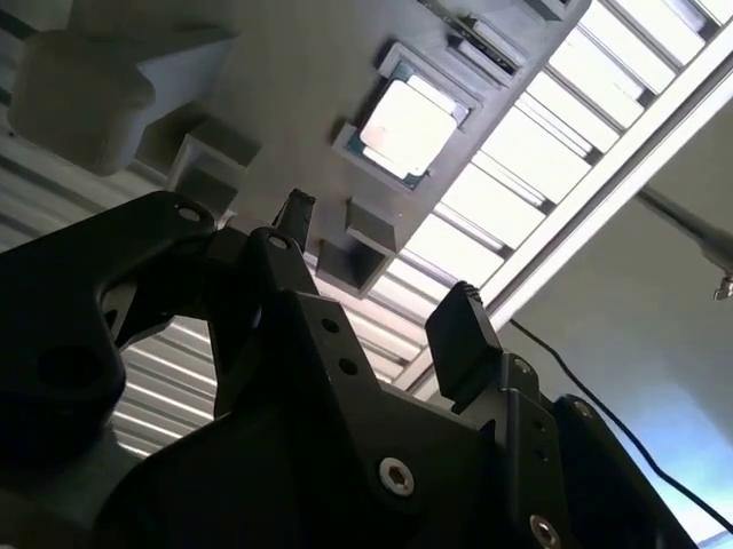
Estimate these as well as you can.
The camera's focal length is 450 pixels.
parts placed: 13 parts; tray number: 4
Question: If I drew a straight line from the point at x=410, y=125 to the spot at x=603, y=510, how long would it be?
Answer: roughly 199 millimetres

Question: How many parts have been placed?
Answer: 13 parts have been placed.

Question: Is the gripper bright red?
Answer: No, it's black.

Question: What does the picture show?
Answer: A black robotic gripper is in front of a grey panel with a bright square piece in a recessed frame, beside a slatted metal surface.

